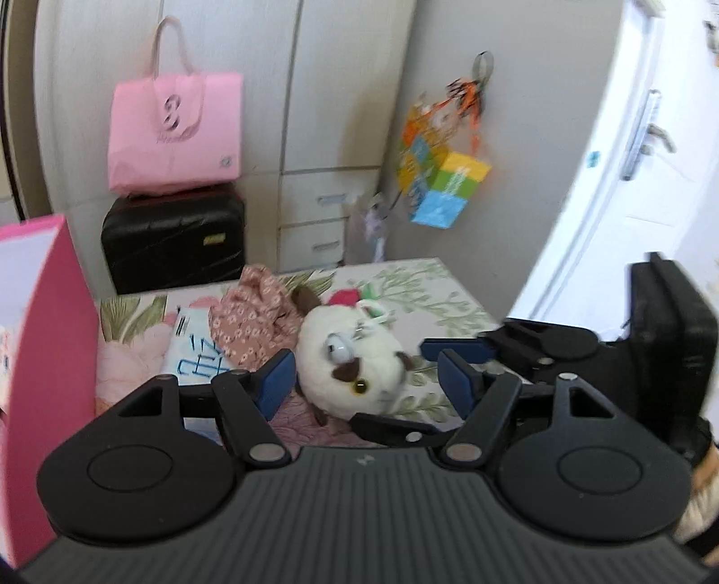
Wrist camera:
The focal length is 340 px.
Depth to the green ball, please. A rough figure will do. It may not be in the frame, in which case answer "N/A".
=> N/A
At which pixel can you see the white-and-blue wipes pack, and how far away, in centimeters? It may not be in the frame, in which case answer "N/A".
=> column 197, row 359, 22 centimetres
